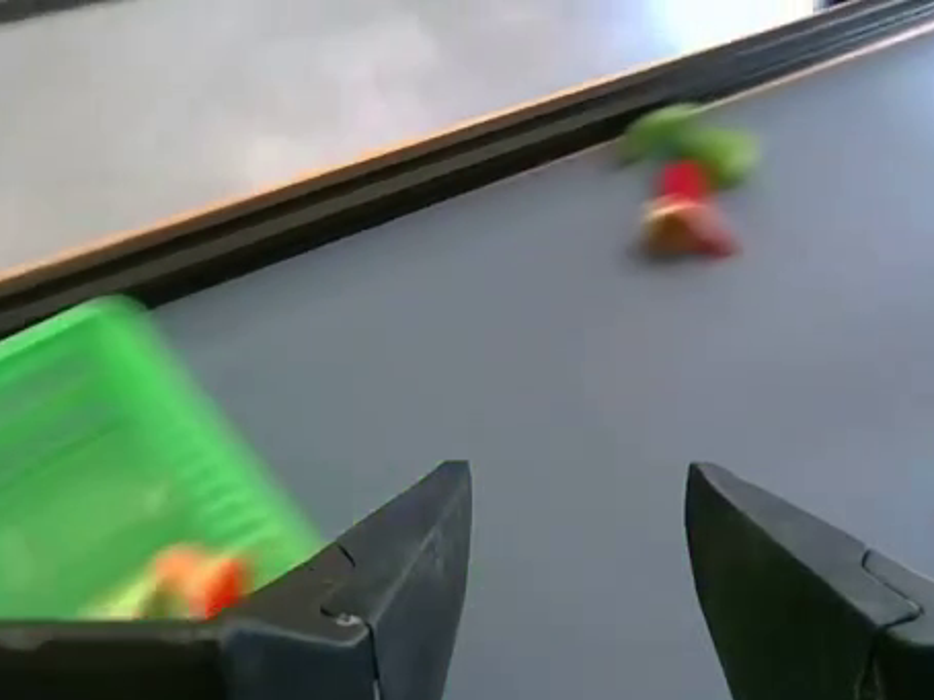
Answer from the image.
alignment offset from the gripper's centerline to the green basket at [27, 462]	left 169 millimeters; down 42 millimeters
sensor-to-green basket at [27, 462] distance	210 millimeters
